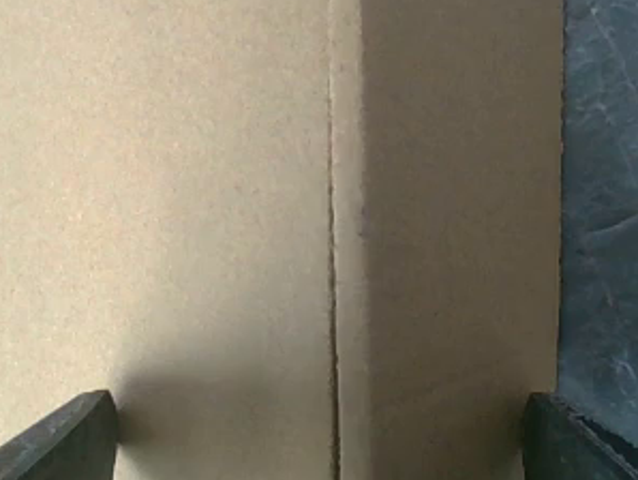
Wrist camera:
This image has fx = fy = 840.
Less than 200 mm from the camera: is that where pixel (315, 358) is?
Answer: Yes
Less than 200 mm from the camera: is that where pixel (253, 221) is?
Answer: Yes
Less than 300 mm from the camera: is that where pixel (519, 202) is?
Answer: Yes
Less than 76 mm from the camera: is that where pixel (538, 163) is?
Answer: No
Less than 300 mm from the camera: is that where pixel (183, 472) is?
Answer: Yes
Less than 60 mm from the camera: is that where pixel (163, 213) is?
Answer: No
